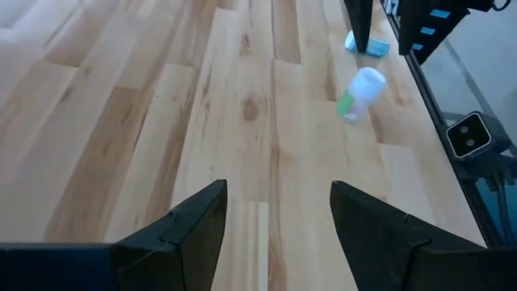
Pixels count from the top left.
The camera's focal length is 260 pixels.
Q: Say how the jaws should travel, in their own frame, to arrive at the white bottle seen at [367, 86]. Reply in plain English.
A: The gripper should go 10.4 centimetres right, 2.2 centimetres up and 18.9 centimetres forward.
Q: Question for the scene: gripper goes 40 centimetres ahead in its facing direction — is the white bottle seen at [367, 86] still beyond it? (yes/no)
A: no
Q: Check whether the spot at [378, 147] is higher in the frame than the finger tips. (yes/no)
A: Yes.
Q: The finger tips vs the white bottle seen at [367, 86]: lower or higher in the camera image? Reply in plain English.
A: In the camera image, the finger tips appear lower than the white bottle seen at [367, 86].
